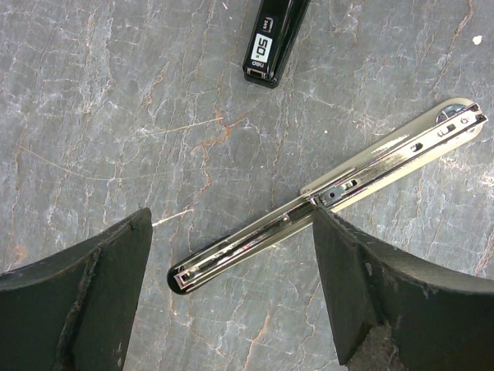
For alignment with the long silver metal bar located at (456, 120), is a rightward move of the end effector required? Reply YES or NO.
YES
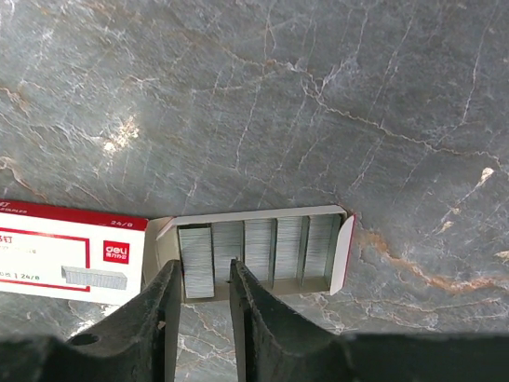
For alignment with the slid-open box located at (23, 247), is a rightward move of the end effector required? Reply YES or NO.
NO
